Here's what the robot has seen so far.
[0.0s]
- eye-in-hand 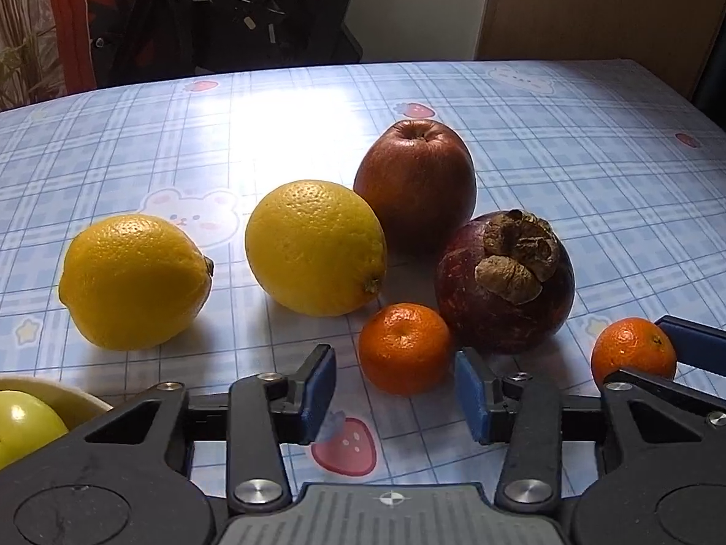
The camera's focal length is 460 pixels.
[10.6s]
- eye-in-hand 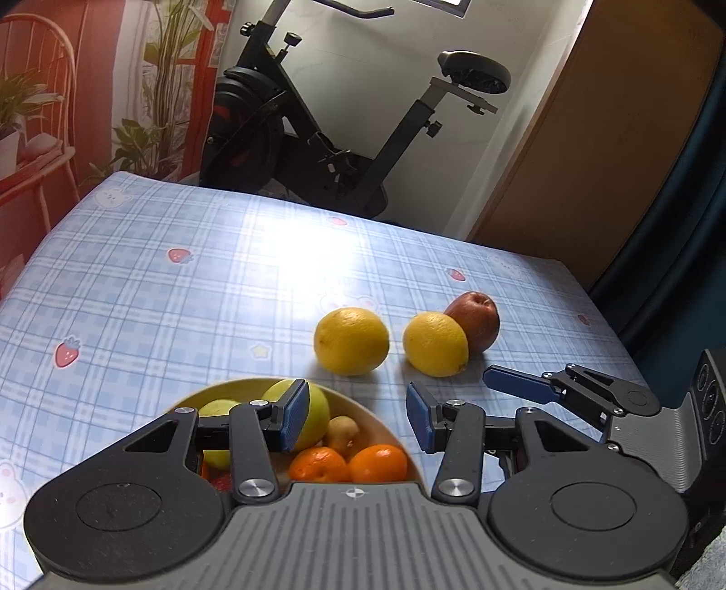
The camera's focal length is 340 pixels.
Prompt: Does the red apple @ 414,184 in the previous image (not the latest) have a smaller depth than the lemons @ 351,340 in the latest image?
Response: Yep

